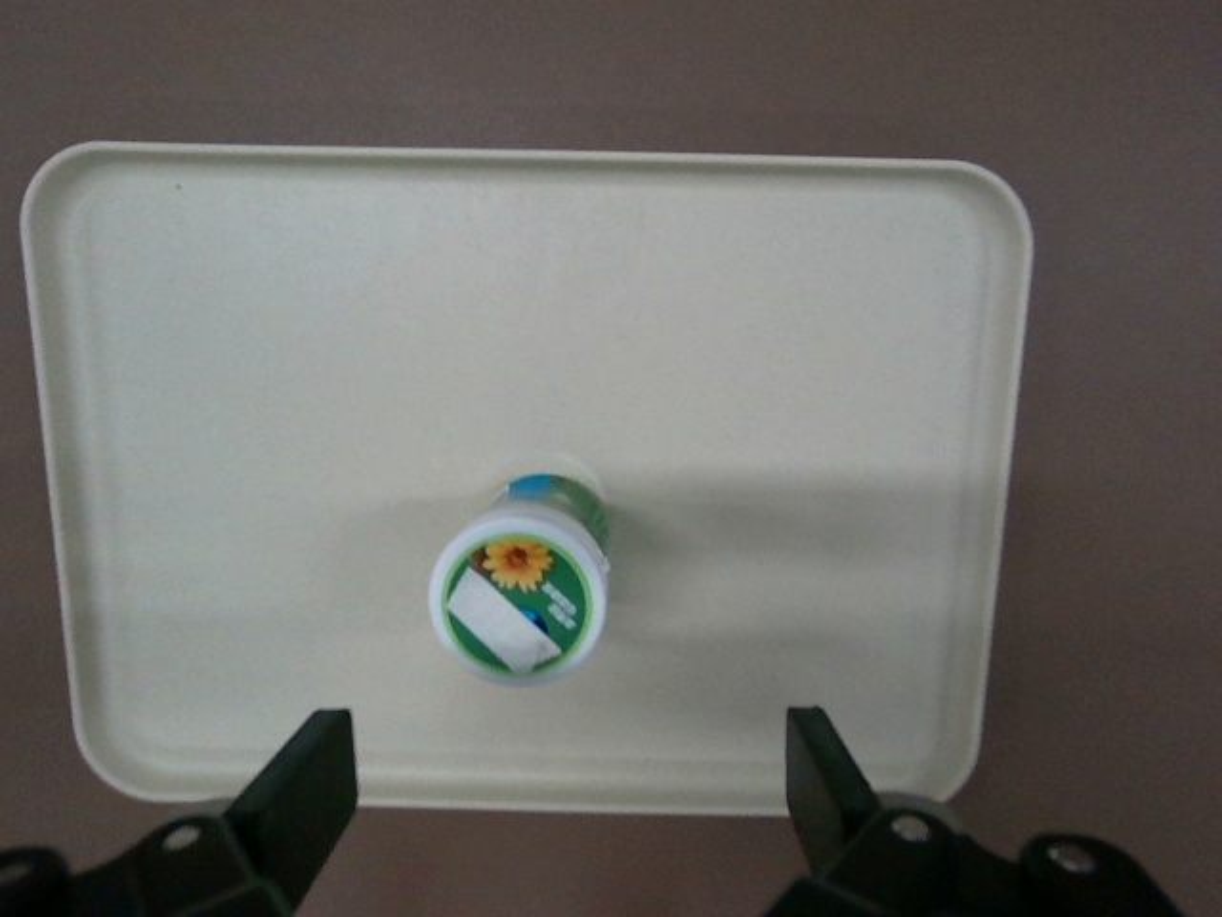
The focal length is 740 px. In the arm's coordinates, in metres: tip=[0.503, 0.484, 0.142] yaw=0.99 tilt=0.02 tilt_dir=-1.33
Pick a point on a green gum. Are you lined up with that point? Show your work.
Green gum: pixel (520, 595)
Spot straight below the gripper: (591, 605)
Error right in the image: about -0.021 m
Error up in the image: about 0.004 m
Image right, in the arm's axes = (cos(yaw), sin(yaw)) = (cos(0.99), sin(0.99)) = (0.549, 0.836)
Image up, in the arm's axes = (-sin(yaw), cos(yaw)) = (-0.836, 0.549)
Move = error right * image right + error up * image up = -0.021 * (0.549, 0.836) + 0.004 * (-0.836, 0.549) = (-0.015, -0.015) m
Target = tip + move = (0.503, 0.484) + (-0.015, -0.015) = (0.488, 0.469) m
Length of the move = sqrt((-0.015)^2 + (-0.015)^2) = 0.021 m
Lined up (within 0.02 m)? 0.021 >= 0.02, so no
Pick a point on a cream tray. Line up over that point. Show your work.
Cream tray: pixel (251, 344)
Spot straight below the gripper: (591, 605)
Error right in the image: about -0.139 m
Error up in the image: about 0.081 m
Image right, in the arm's axes = (cos(yaw), sin(yaw)) = (cos(0.99), sin(0.99)) = (0.549, 0.836)
Image up, in the arm's axes = (-sin(yaw), cos(yaw)) = (-0.836, 0.549)
Move = error right * image right + error up * image up = -0.139 * (0.549, 0.836) + 0.081 * (-0.836, 0.549) = (-0.144, -0.072) m
Target = tip + move = (0.503, 0.484) + (-0.144, -0.072) = (0.359, 0.412) m
Length of the move = sqrt((-0.144)^2 + (-0.072)^2) = 0.161 m
Lined up before moving (within 0.02 m)? 0.161 >= 0.02, so no
